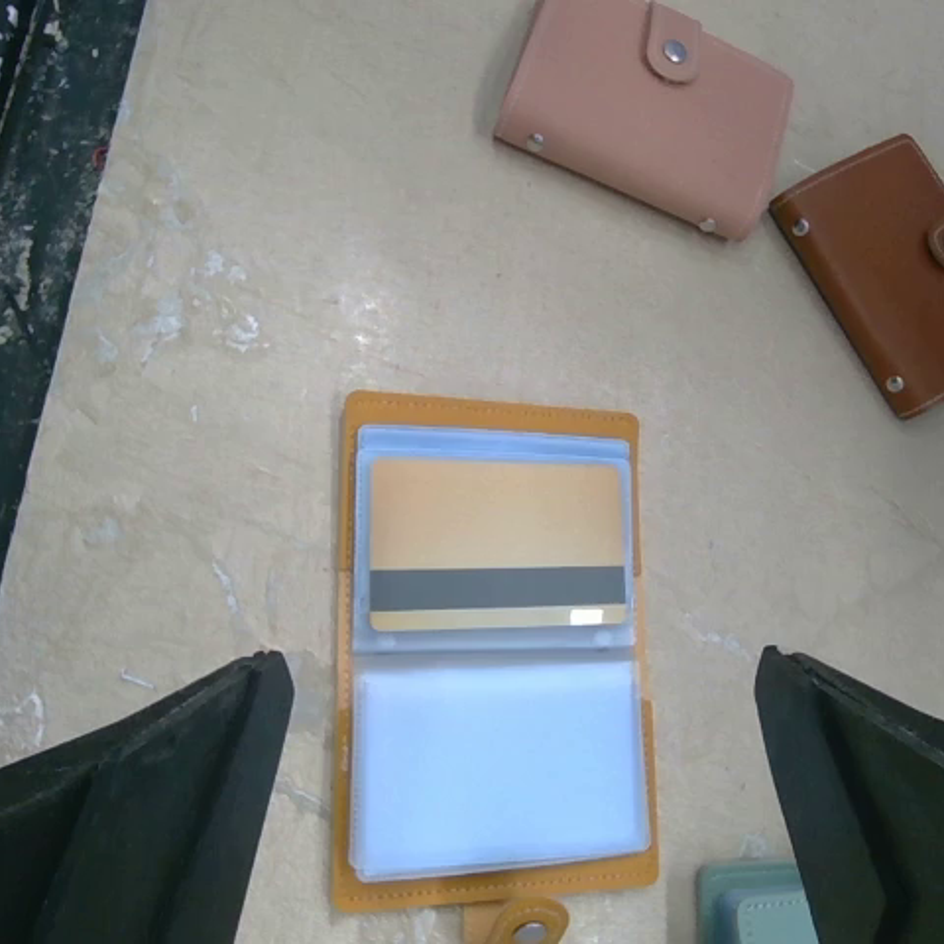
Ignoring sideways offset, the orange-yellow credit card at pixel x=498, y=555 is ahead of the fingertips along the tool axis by 11 centimetres.
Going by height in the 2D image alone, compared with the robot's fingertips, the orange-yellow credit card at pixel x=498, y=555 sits higher.
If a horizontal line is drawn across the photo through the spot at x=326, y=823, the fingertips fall above it.
